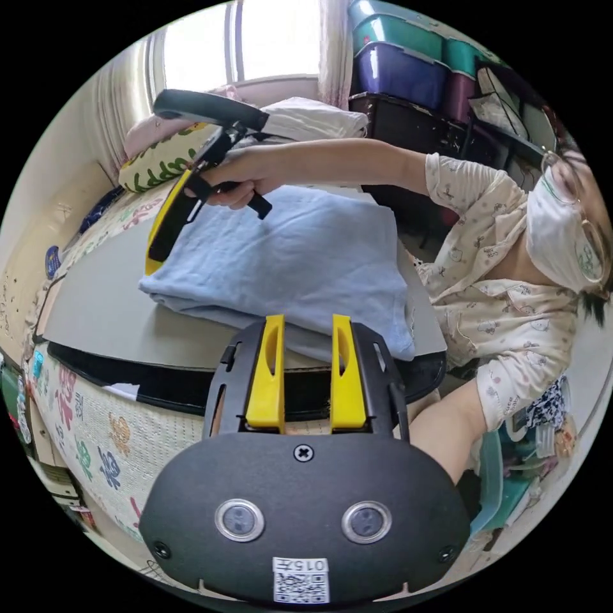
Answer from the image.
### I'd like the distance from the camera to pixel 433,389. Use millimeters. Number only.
221

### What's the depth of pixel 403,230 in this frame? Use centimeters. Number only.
139.4

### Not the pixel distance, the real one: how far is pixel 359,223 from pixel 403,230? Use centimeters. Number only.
145.4

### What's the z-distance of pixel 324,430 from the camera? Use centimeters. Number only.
20.2

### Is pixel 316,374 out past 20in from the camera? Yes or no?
No.

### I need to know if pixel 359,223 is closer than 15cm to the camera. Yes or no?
No.

